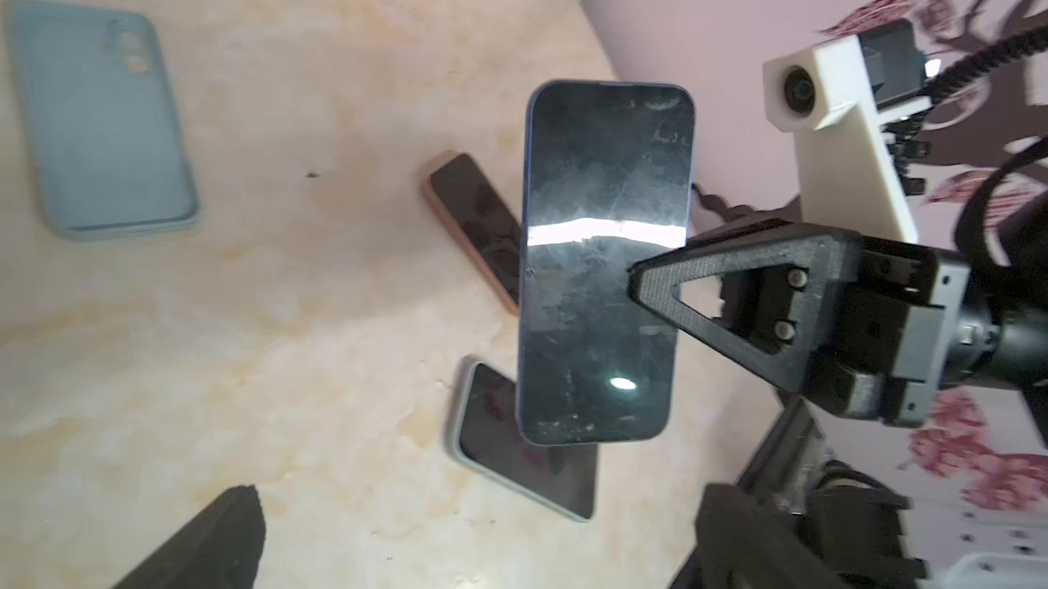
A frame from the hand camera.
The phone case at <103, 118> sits 11.6in from the camera.
